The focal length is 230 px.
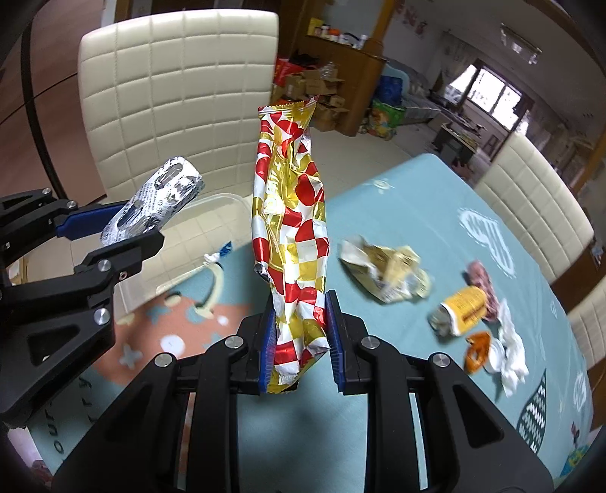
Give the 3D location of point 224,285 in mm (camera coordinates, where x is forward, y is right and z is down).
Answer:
(172, -60, 32)

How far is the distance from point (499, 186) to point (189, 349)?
0.701 metres

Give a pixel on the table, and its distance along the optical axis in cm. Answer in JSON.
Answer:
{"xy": [417, 212], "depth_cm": 29.2}

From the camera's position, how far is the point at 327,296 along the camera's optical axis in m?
0.116

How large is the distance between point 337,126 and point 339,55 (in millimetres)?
744

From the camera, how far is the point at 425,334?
0.185 metres

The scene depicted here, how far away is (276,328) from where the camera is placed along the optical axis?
0.327ft

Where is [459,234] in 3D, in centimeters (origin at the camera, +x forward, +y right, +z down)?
(29.4, 23.7, -1.4)

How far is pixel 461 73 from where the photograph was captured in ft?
10.755

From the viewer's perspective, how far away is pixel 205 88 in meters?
0.346

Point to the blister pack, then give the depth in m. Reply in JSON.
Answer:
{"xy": [163, 193], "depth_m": 0.119}

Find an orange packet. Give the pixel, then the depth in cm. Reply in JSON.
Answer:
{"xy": [460, 307], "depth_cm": 18.1}

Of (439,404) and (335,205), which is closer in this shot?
(439,404)

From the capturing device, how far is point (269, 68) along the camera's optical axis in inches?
15.03

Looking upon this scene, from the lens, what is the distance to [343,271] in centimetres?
20.7

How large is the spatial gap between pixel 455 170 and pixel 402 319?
3.036 meters

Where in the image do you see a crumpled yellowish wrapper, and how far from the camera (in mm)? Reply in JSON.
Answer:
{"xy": [386, 273], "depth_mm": 182}

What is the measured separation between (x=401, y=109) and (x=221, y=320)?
106.71 inches

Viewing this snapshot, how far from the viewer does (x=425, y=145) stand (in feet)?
8.716

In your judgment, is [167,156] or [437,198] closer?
[437,198]

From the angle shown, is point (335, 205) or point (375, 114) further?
point (375, 114)
